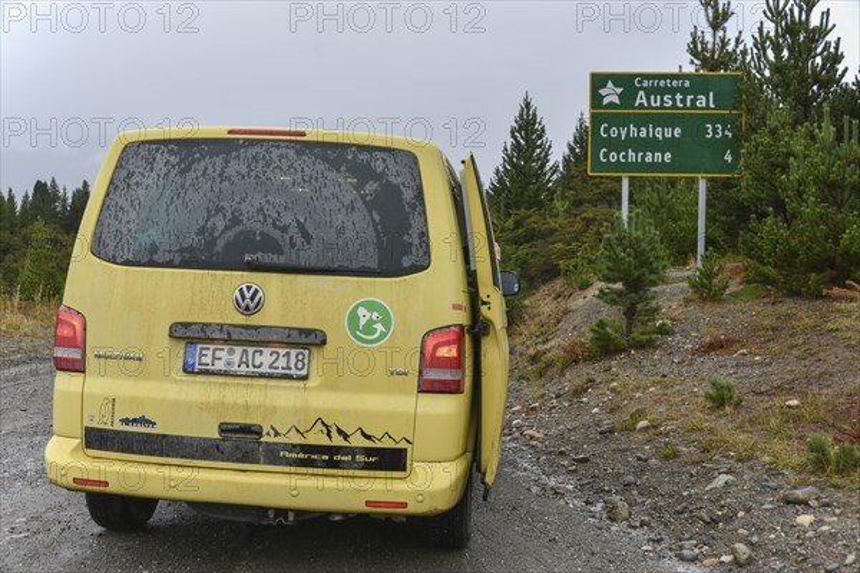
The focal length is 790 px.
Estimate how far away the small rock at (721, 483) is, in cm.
541.0
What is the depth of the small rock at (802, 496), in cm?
478.1
